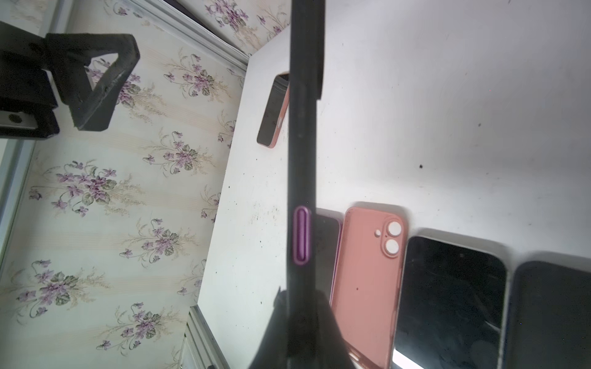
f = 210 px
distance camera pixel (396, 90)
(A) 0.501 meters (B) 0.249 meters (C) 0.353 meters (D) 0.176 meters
B

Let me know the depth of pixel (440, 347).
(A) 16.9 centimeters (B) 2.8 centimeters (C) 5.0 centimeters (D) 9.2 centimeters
A

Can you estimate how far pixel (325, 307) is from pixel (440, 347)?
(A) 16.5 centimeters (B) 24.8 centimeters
A

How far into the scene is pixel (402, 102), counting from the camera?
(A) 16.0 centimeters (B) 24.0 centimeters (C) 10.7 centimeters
B

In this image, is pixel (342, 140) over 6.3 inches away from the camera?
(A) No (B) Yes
B

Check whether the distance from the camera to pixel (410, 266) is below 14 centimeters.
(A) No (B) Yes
A

